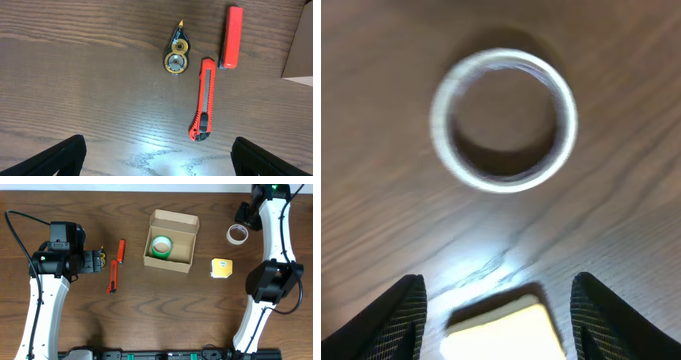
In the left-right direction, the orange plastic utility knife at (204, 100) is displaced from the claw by eight centimetres to the right.
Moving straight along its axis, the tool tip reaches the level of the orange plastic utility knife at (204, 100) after seventeen centimetres.
